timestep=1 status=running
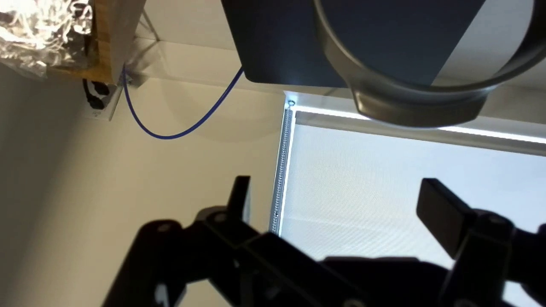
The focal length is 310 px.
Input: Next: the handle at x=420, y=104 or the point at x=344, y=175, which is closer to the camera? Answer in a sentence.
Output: Comparing how far the handle at x=420, y=104 and the point at x=344, y=175 are from the camera, the nearer is the handle at x=420, y=104.
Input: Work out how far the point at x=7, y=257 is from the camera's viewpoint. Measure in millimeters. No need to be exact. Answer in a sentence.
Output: The point at x=7, y=257 has a depth from the camera of 660 mm.
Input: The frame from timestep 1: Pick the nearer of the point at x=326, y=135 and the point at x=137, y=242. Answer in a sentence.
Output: Out of the point at x=326, y=135 and the point at x=137, y=242, closest to the camera is the point at x=137, y=242.
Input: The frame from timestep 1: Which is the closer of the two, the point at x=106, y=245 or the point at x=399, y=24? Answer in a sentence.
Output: Of the point at x=106, y=245 and the point at x=399, y=24, the camera is closer to the point at x=399, y=24.
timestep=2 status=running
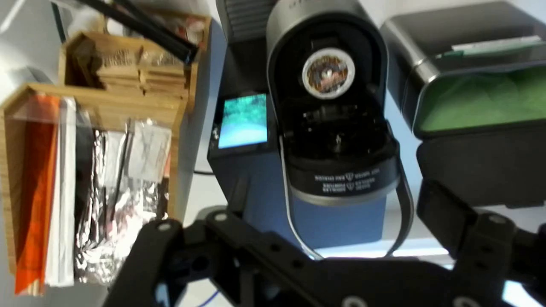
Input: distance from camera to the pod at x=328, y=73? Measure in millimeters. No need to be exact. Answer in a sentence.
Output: The image puts the pod at x=328, y=73 at a depth of 299 mm.
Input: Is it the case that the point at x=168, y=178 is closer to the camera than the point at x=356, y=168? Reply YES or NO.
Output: NO
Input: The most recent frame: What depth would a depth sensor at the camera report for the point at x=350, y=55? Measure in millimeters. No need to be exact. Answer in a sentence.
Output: From the look of it, the point at x=350, y=55 is 289 mm from the camera.
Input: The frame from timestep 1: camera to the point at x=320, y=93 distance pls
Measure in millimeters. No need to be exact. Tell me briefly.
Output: The point at x=320, y=93 is at a depth of 772 mm.
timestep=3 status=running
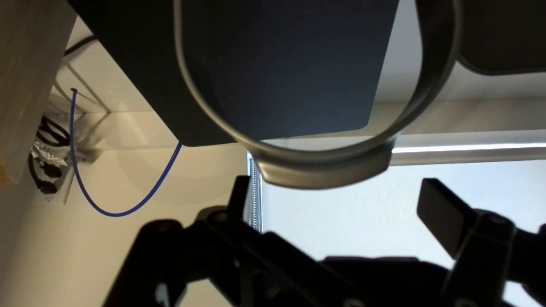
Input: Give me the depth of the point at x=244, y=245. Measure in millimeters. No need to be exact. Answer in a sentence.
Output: The range from the camera to the point at x=244, y=245 is 92 mm.
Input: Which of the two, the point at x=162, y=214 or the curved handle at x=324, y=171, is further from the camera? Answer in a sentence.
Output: Ranking the point at x=162, y=214 and the curved handle at x=324, y=171 by depth, the farther comes out as the point at x=162, y=214.
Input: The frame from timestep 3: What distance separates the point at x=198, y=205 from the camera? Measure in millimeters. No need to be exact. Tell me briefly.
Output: The point at x=198, y=205 is at a depth of 708 mm.
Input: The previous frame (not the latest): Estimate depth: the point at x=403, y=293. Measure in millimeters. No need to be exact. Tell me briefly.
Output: The point at x=403, y=293 is at a depth of 83 mm.
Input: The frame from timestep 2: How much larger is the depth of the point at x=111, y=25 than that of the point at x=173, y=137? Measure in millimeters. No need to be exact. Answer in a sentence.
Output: Compared with the point at x=173, y=137, the point at x=111, y=25 is farther from the lens by 123 mm.
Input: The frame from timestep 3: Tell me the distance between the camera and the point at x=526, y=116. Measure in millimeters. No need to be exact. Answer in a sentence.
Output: The point at x=526, y=116 lies at roughly 827 mm from the camera.
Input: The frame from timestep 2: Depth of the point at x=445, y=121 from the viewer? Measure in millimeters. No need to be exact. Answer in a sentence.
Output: The distance from the camera to the point at x=445, y=121 is 483 mm.
